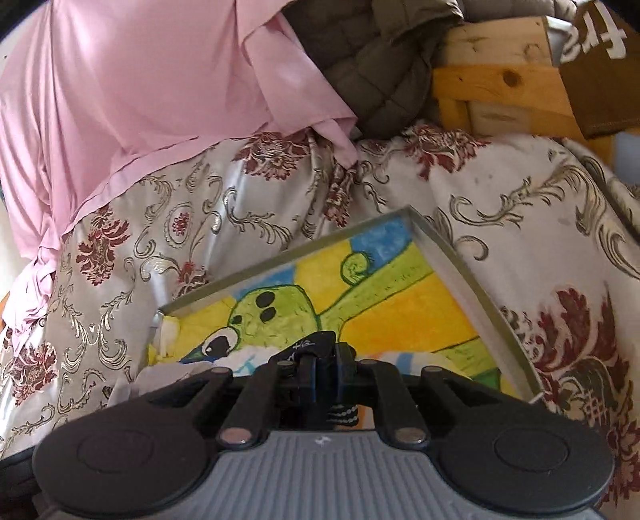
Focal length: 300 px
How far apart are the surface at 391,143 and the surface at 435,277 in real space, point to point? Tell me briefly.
Looks like 30.1 centimetres.
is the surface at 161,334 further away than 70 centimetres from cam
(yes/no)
no
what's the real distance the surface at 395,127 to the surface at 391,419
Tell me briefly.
It comes to 51.9 centimetres.
